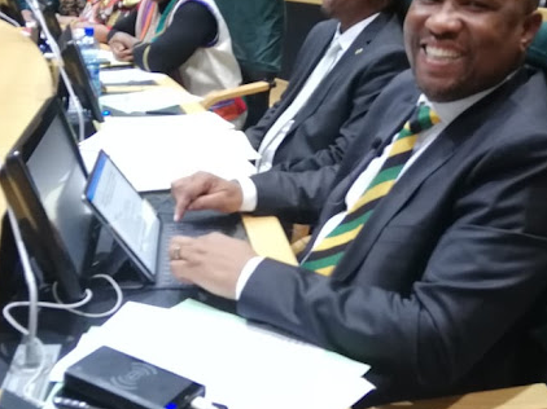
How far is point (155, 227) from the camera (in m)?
1.271
